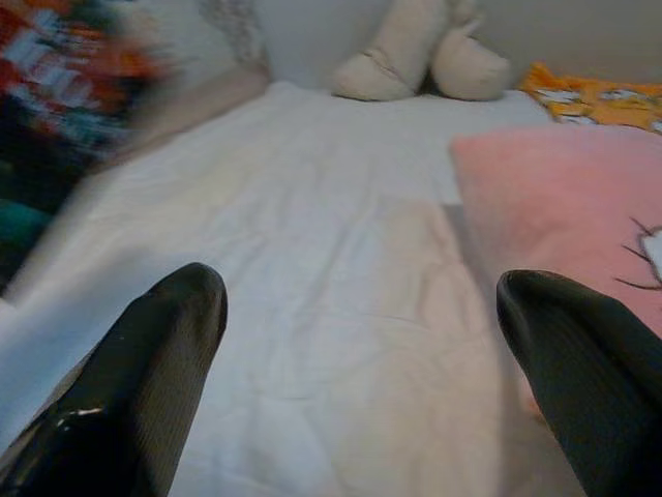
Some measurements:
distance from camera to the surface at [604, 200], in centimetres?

Depth: 30.6 centimetres.

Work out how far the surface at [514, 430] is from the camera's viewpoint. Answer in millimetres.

The depth is 287 millimetres.

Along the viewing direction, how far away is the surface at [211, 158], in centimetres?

Close to 80.4 centimetres.

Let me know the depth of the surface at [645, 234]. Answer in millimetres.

Somewhere near 270 millimetres.

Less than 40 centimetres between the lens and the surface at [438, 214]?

No.

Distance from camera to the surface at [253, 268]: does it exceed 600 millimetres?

No.

